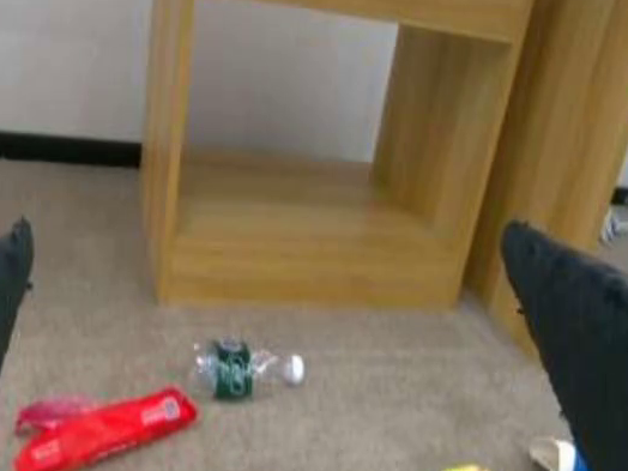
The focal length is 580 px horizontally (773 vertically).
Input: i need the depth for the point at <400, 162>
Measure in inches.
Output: Somewhere near 51.9 in.
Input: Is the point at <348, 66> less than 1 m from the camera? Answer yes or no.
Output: No.
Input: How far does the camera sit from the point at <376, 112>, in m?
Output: Maybe 1.527 m.
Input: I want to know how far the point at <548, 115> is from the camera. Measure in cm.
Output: About 107.4 cm from the camera.
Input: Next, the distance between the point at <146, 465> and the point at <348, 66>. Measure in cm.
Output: My estimate is 98.9 cm.
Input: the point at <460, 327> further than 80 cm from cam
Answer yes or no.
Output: Yes.
